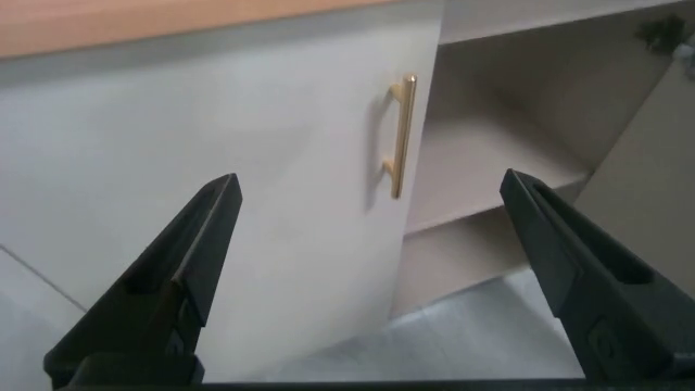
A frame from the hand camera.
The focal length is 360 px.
nearest to cam (the point at (374, 240)|the point at (577, 196)): point at (374, 240)
the point at (602, 307) observed depth (inches): 3
depth to the point at (275, 190) (inches): 15
the point at (307, 167) to the point at (602, 307) dist (inches): 12
the point at (350, 16) distance to camera (inches): 10
extra camera distance the point at (307, 167) compared to the point at (117, 89) (inches): 5
